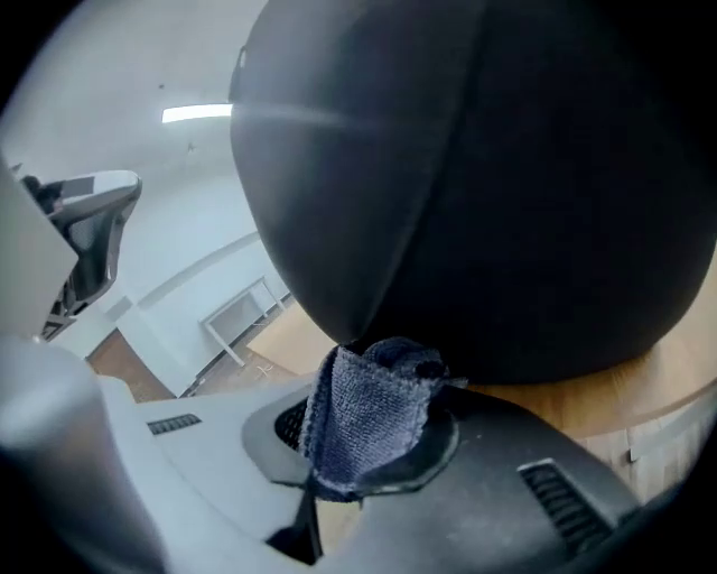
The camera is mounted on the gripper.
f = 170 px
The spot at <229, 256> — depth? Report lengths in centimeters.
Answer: 251.1 cm or so.
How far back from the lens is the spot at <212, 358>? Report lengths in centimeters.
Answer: That's 210.3 cm.
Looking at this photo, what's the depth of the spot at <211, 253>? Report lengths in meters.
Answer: The spot at <211, 253> sits about 2.260 m away.
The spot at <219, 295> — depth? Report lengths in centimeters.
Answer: The spot at <219, 295> sits about 233.8 cm away.
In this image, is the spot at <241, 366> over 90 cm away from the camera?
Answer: Yes.
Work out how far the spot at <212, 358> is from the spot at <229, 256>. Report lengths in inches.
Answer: Roughly 67.8 in in a straight line.
